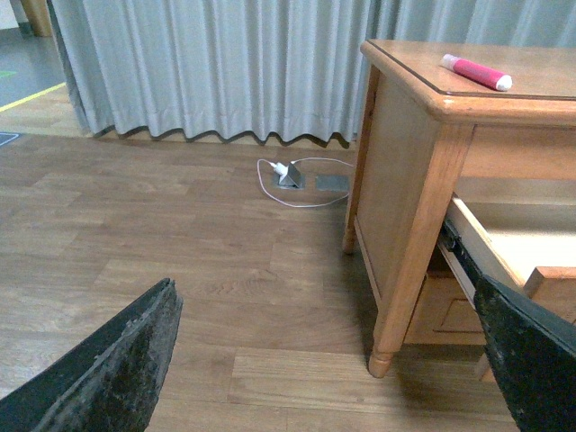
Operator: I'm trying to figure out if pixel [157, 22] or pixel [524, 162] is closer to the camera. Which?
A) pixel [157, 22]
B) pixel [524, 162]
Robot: B) pixel [524, 162]
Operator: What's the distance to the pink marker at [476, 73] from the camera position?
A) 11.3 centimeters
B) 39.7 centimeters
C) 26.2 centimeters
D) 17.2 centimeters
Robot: B) 39.7 centimeters
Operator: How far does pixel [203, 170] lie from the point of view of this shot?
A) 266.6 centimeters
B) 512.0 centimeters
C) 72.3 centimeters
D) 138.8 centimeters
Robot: D) 138.8 centimeters
